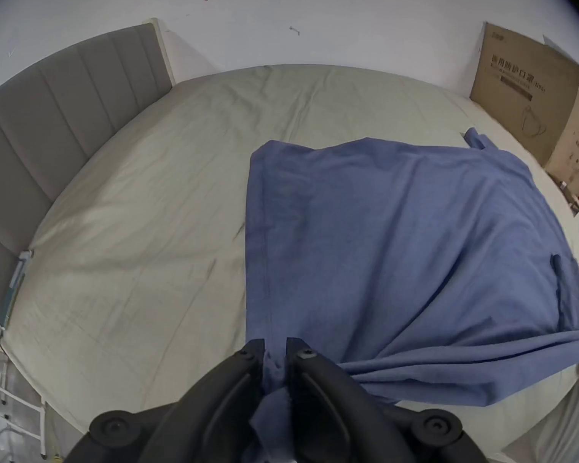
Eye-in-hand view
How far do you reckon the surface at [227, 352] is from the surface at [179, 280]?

approximately 8.2 centimetres

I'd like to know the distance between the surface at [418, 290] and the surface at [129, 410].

approximately 25.9 centimetres

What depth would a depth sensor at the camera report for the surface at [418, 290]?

approximately 15.6 centimetres

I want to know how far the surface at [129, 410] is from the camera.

approximately 9.8 centimetres

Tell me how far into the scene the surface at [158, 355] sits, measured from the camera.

approximately 13.3 centimetres

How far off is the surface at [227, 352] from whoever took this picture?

approximately 13.9 centimetres

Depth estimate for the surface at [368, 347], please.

approximately 13.5 centimetres

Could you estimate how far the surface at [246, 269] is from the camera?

approximately 18.1 centimetres

